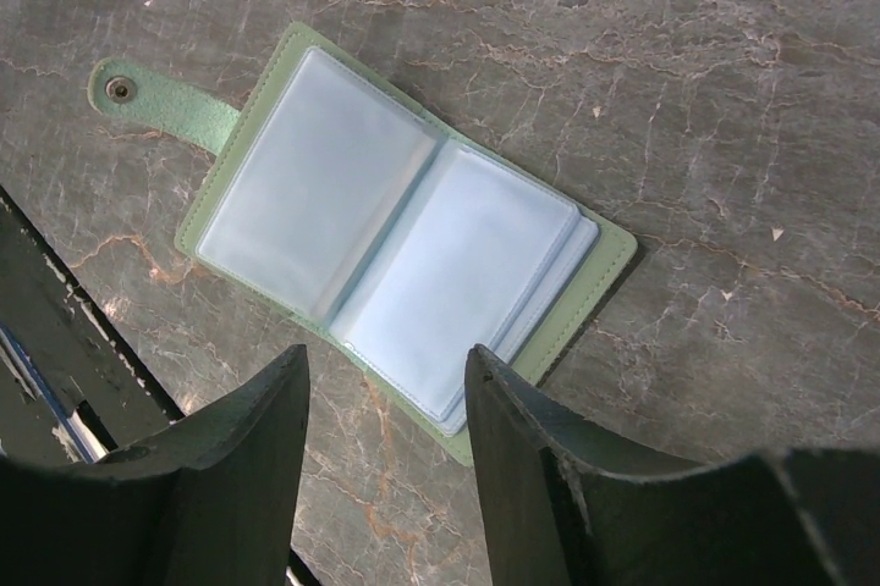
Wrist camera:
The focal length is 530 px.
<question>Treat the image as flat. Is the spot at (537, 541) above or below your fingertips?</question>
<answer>below</answer>
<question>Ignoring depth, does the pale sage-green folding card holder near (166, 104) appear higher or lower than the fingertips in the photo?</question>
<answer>higher</answer>
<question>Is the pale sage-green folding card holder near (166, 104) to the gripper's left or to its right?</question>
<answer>left</answer>
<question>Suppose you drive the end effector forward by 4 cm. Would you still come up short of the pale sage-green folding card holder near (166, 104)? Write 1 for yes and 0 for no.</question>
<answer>1</answer>
